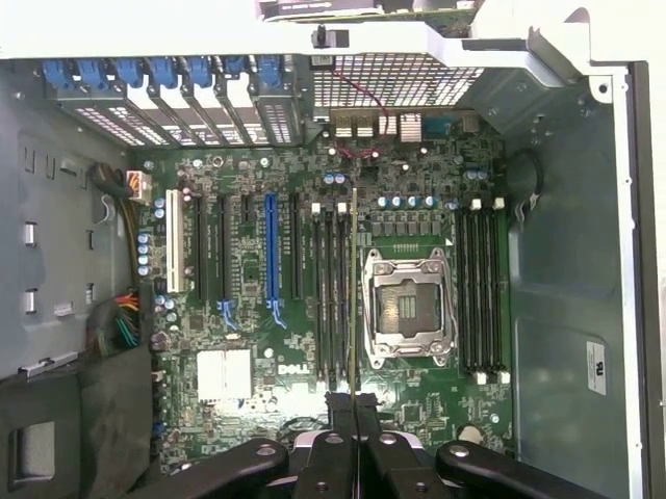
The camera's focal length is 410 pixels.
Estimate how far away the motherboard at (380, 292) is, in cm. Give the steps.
Actual size ≈ 30.5 cm
Edge pixels: (154, 308), (507, 284)
Size in pixels = √((507 - 154)² + (308 - 284)²) = 354 px
Depth = focal length × actual size / size in pixels = 410 × 30.5 / 354 = 35.3 cm
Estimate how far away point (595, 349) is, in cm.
24.8
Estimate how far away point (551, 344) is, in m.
0.300
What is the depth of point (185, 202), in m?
0.352
